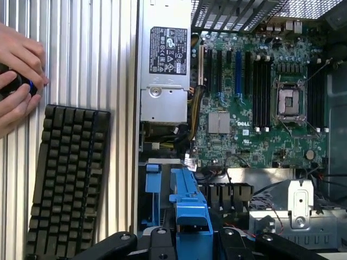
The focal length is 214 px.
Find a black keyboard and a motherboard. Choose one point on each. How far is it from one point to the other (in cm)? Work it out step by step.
Black keyboard: at (67, 179), depth ≈ 40.6 cm
Motherboard: at (260, 103), depth ≈ 45.1 cm
Offset in the image plane ≈ 41.6 cm
Depth offset = 45.1 − 40.6 = 4.5 cm
Straight-line distance = √(offset in the image plane² + depth offset²) = √(41.6² + 4.5²) = 41.8 cm
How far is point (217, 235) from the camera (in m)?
0.10
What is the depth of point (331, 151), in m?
0.45
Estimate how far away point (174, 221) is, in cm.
11.4
